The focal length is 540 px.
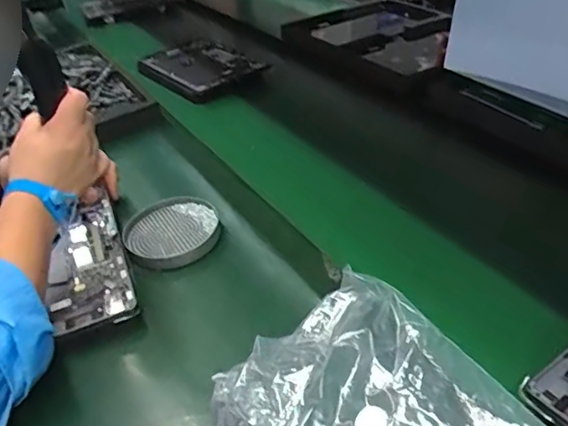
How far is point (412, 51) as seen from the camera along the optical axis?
3.507ft

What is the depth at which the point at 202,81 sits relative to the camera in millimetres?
1014

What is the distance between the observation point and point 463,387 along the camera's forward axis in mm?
405

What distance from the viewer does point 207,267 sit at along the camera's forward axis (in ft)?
2.023

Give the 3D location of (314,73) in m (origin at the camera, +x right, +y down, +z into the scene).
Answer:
(0.058, -0.267, 1.042)

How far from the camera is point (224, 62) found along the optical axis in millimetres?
1090

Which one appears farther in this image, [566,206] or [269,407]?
[566,206]

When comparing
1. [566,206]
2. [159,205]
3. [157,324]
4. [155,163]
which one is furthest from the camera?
[566,206]

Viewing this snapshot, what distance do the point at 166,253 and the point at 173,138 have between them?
289 millimetres

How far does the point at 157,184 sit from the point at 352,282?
1.456ft

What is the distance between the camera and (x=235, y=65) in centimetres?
107.7

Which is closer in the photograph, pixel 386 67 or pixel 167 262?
pixel 167 262

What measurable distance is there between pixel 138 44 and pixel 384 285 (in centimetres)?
86.6

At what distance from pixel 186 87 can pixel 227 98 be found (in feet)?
0.253

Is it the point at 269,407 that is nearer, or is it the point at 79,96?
the point at 269,407

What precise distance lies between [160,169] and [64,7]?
945 millimetres

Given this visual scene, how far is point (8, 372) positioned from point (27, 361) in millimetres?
15

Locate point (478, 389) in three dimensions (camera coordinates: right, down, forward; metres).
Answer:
(0.144, 0.130, 0.401)

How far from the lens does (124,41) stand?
115.0 cm

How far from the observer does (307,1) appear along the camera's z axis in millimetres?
2076

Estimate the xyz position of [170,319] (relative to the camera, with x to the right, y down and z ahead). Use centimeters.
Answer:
(-11.6, 10.8, 55.7)

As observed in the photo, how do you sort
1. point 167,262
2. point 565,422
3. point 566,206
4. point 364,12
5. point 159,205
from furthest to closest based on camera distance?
point 364,12 > point 566,206 > point 159,205 > point 167,262 > point 565,422

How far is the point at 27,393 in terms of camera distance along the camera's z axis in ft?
1.515
